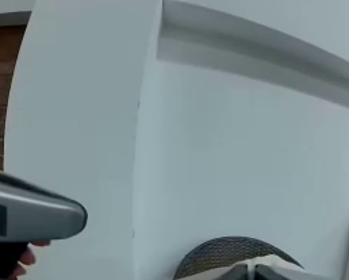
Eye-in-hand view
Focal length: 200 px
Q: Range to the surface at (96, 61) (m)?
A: around 0.613 meters
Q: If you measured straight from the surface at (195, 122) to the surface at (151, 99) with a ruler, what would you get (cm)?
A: around 18.8 centimeters
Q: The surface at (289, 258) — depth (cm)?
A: around 65.9 centimeters
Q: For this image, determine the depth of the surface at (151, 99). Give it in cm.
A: around 80.0 centimeters
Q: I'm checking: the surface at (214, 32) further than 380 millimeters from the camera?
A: yes
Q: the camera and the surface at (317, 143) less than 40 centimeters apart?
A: no
